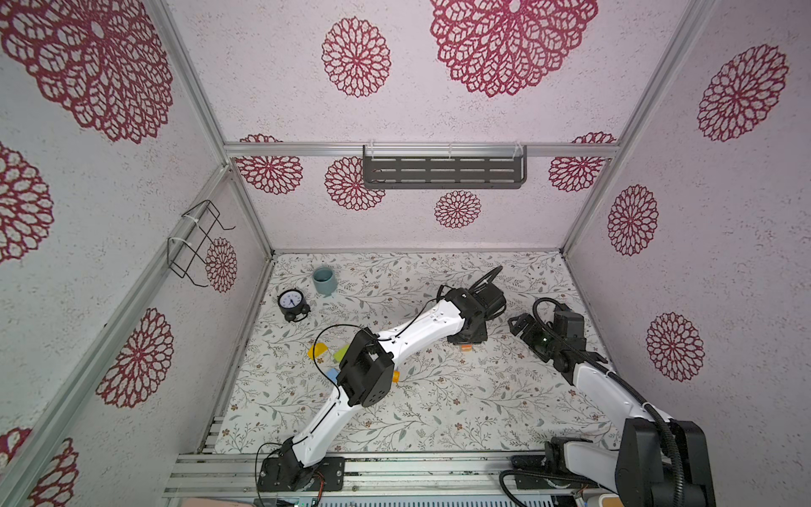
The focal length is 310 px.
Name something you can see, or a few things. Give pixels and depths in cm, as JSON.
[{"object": "teal ceramic cup", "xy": [325, 282], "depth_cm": 105.8}, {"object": "black alarm clock", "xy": [292, 302], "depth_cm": 105.0}]
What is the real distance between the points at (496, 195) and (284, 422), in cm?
97.4
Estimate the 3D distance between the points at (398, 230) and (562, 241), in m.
0.657
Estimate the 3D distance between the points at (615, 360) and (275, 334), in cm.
109.3
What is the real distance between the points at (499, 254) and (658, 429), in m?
0.851
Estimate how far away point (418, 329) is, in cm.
58.9
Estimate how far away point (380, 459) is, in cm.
78.9
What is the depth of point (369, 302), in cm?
108.8
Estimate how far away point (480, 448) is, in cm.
79.8
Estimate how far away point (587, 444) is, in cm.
63.9
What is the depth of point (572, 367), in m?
0.627
